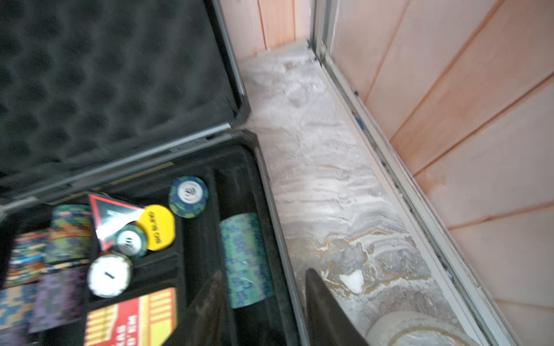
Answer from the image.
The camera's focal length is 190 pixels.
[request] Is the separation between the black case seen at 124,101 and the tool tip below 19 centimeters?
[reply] no
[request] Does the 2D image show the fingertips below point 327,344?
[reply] no
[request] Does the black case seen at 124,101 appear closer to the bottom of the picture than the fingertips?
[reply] no
